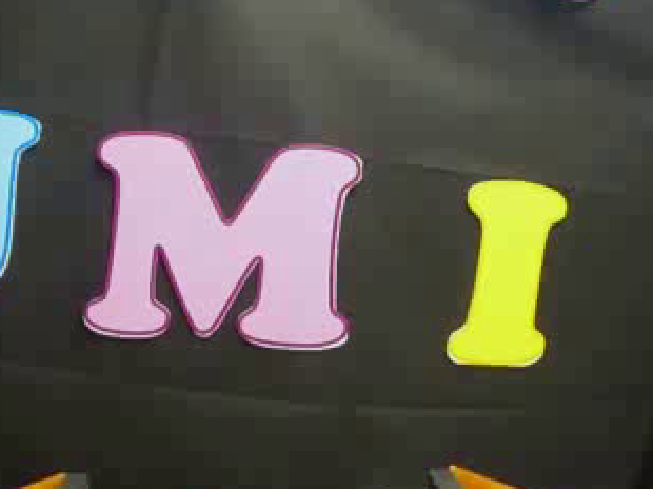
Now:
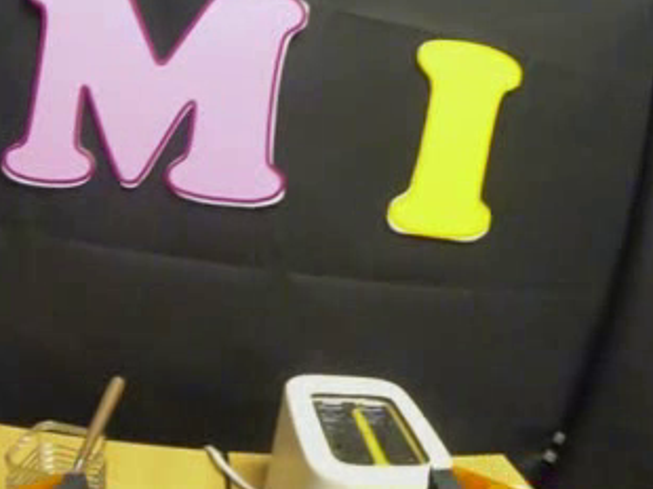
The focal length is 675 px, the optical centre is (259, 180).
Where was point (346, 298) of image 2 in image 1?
[411, 426]
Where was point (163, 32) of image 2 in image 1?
[228, 193]
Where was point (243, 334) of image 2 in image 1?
[316, 464]
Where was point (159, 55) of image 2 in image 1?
[225, 215]
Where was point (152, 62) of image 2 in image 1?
[219, 221]
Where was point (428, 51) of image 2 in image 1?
[477, 194]
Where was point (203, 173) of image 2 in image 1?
[272, 322]
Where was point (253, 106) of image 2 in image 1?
[316, 258]
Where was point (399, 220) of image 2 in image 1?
[458, 352]
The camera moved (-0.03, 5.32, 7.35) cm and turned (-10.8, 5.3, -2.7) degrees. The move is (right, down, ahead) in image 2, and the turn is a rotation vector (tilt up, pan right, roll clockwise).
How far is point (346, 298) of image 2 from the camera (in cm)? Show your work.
In image 1: (411, 426)
Lens distortion: too large to triangulate
Estimated depth ≈ 94.1 cm
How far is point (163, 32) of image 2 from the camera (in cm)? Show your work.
In image 1: (228, 193)
Lens distortion: too large to triangulate
Estimated depth ≈ 87.3 cm
